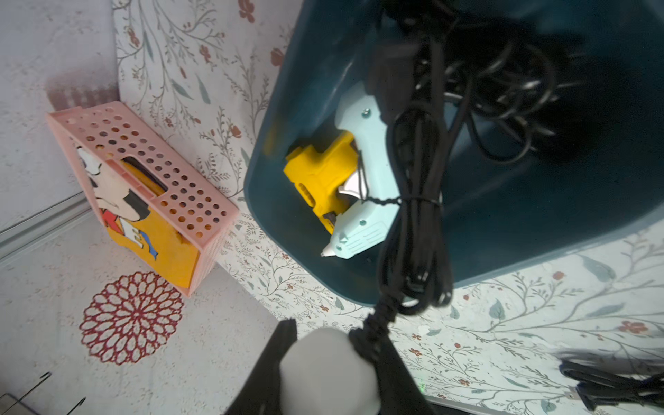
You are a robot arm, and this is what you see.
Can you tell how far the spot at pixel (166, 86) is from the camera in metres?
0.283
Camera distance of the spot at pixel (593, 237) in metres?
0.090
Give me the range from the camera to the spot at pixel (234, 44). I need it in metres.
0.209
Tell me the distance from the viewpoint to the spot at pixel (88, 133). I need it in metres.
0.301
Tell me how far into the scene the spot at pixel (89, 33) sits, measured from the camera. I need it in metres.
0.284
